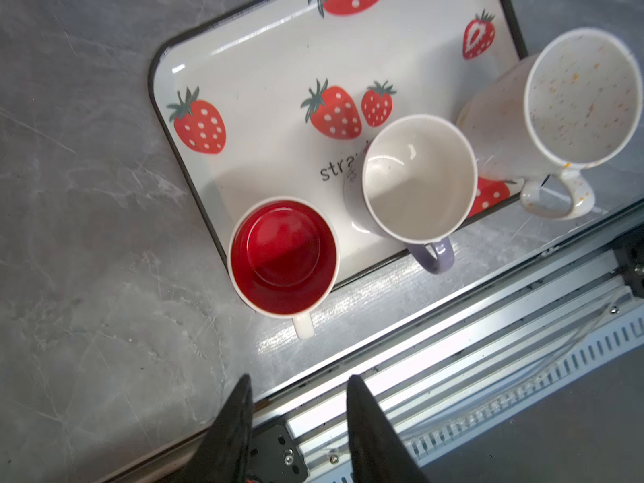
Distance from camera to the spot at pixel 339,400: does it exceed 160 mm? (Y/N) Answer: Y.
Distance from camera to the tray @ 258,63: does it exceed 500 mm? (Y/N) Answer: N.
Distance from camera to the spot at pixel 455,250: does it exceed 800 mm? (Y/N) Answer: N.
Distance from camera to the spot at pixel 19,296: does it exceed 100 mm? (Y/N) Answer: Y.
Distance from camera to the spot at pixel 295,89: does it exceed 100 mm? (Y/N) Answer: Y.
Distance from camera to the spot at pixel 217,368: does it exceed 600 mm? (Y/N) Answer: N.
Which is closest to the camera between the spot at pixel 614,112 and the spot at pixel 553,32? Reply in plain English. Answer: Should be the spot at pixel 614,112.
